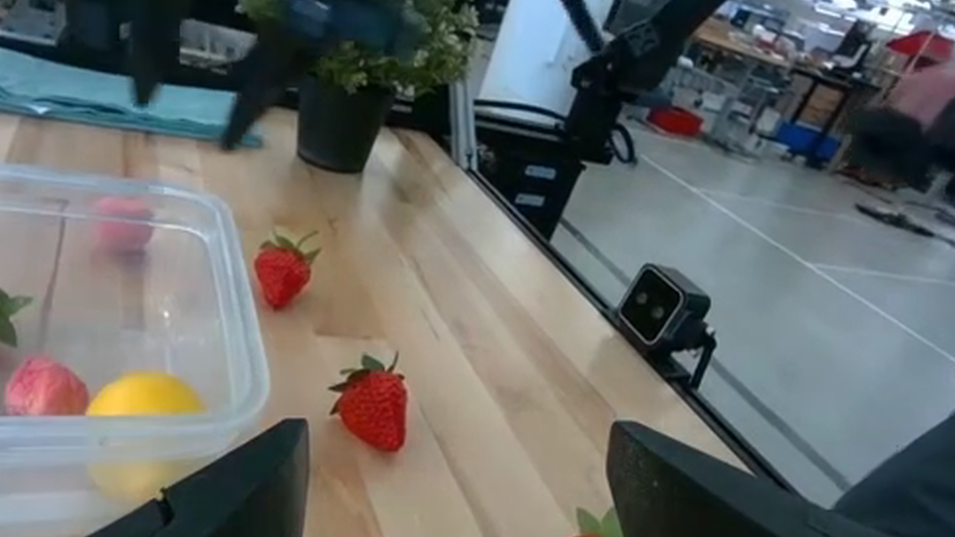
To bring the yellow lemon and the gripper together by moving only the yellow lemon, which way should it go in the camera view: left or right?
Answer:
right
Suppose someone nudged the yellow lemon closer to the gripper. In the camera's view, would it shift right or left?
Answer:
right
